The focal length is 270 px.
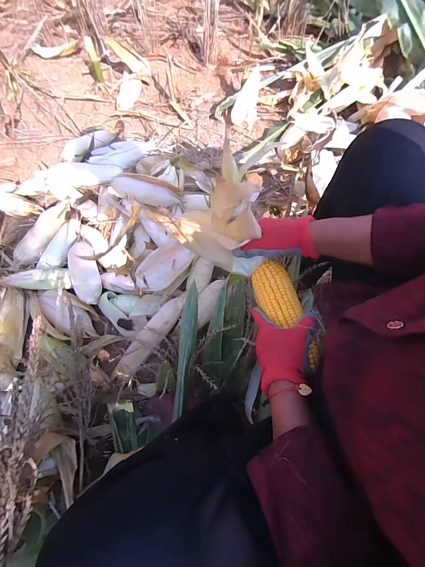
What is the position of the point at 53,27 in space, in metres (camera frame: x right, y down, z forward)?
(-0.858, -1.380, 1.457)

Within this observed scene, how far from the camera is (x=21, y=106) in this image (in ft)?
3.87

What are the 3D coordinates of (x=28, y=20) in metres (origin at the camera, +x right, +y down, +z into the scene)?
(-1.091, -1.555, 1.597)

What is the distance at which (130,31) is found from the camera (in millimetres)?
1447

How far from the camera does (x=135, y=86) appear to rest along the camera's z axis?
120.0cm

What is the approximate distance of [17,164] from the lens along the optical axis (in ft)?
3.41

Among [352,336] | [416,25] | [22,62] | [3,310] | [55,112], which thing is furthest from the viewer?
[22,62]

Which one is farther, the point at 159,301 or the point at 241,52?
the point at 241,52

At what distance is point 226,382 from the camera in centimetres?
62.8

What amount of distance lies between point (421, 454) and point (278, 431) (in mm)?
156

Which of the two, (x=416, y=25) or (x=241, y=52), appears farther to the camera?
(x=241, y=52)

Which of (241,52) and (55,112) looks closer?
(55,112)

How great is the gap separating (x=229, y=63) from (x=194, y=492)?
5.186 feet

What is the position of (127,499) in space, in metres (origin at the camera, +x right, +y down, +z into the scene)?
(-0.079, 0.202, 0.252)

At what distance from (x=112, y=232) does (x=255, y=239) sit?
0.52 meters

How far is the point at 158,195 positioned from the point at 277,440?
67.0 cm

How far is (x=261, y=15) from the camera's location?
4.322ft

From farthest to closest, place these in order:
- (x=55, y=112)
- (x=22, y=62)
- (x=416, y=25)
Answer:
(x=22, y=62) > (x=55, y=112) > (x=416, y=25)

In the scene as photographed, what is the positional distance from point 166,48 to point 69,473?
5.606ft

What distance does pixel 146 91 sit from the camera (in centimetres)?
119.8

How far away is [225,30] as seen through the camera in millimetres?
1410

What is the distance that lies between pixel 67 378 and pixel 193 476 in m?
0.36

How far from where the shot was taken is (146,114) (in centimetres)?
112.7
